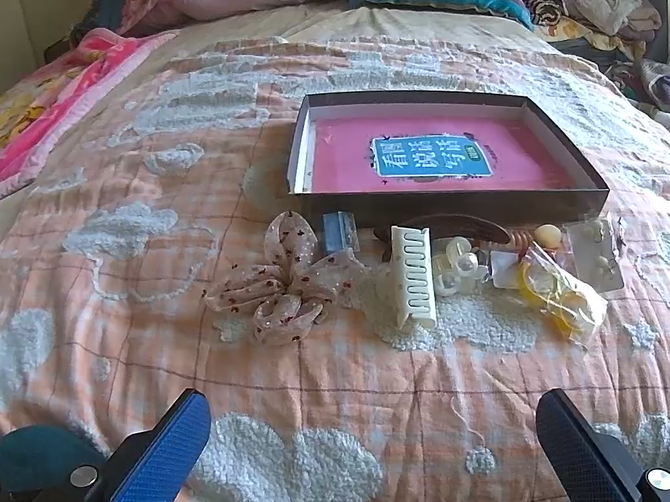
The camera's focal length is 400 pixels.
Question: Without touching the camera, which way should the shallow dark box located at (565,198) be moved sideways so that it's centred horizontally in the frame?
Answer: Left

Question: As the image shows it, is the shallow dark box located at (565,198) left or right of the sheer dotted bow?
Answer: Right

Question: As seen in the frame, should the shallow dark box located at (565,198) be carried up or down to reach the sheer dotted bow?
Answer: Down

Question: If the white comb clip were picked up and set down at the shallow dark box located at (565,198), which way would it have moved across the image: left or right?
Answer: Right

Question: With respect to the picture, does the white comb clip head down or up to reach the shallow dark box located at (565,198)?
Answer: Up

Question: Is the white comb clip over 40 mm wide? (Y/N)
Answer: N

